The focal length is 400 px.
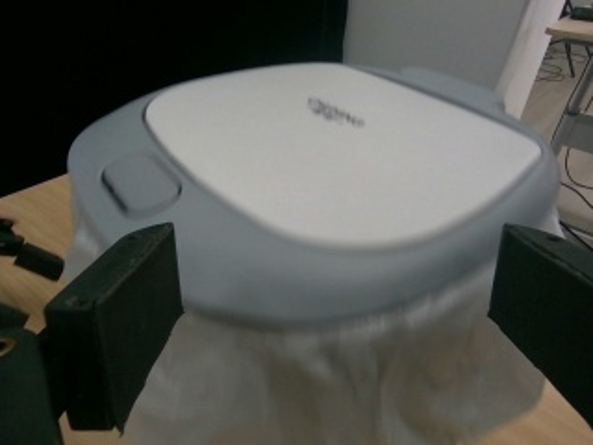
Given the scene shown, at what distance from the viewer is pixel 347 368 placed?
0.386 ft

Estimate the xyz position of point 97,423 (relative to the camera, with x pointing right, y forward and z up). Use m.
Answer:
(-0.033, 0.067, -0.034)

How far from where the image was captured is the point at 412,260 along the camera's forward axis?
0.121 metres

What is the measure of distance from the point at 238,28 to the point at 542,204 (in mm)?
1298

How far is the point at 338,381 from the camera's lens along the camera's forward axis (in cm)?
11.8

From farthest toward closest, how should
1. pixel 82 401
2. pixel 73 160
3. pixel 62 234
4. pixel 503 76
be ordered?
pixel 503 76 → pixel 62 234 → pixel 73 160 → pixel 82 401

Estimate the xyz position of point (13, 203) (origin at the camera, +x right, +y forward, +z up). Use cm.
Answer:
(-39.0, 55.6, 2.7)

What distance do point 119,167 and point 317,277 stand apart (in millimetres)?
92

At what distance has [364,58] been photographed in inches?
69.54

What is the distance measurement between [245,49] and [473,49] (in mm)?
881

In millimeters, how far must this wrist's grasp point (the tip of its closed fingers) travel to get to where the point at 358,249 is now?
13

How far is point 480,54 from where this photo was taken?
5.043ft

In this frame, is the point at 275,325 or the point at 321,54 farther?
the point at 321,54

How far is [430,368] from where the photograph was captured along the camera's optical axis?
0.459 ft

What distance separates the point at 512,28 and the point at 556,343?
1716mm

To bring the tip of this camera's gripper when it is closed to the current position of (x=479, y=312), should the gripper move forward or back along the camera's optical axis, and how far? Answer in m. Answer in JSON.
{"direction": "forward", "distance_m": 0.024}

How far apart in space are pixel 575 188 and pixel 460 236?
82.12 inches

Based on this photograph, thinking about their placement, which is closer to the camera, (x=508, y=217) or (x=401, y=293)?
(x=401, y=293)

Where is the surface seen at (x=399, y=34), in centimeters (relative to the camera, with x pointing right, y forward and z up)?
(42.2, 164.1, 77.2)

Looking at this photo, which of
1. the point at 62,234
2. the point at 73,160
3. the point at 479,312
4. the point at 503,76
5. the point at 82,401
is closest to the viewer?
the point at 82,401

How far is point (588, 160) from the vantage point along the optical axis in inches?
79.76

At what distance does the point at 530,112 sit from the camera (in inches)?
96.12

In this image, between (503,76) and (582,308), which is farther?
(503,76)

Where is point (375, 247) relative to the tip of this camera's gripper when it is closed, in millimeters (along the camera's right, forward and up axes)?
(14, 10, -1)

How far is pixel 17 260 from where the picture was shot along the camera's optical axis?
366mm

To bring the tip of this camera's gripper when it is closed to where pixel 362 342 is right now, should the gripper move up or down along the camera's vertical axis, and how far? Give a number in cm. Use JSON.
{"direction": "down", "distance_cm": 2.8}
